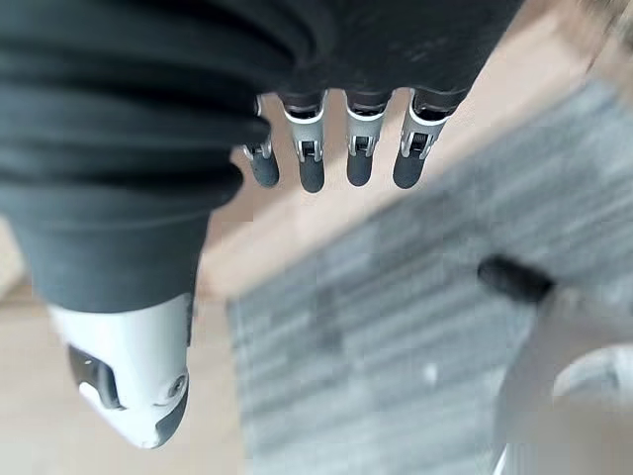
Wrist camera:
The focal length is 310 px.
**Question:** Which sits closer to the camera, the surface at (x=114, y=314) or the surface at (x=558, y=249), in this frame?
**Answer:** The surface at (x=114, y=314).

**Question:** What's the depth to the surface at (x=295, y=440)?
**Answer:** 67.5 cm.

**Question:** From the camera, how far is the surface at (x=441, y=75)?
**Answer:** 8.1 cm.

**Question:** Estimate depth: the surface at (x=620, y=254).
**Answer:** 46.5 cm.

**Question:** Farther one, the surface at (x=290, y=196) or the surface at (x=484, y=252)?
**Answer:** The surface at (x=290, y=196).

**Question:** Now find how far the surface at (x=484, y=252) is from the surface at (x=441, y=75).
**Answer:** 54.8 cm.

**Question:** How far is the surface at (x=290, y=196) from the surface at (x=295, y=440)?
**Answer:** 52.3 cm.

